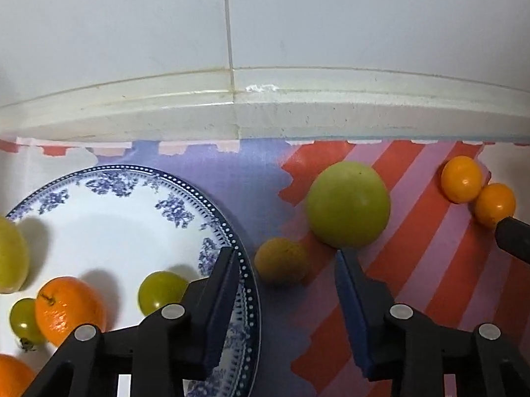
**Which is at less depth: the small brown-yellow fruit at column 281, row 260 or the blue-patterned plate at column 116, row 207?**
The small brown-yellow fruit

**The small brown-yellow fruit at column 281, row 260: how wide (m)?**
0.030 metres

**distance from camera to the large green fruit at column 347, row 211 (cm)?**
15.1 centimetres

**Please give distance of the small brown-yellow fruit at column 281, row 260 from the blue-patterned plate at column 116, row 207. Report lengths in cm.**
12.0 centimetres

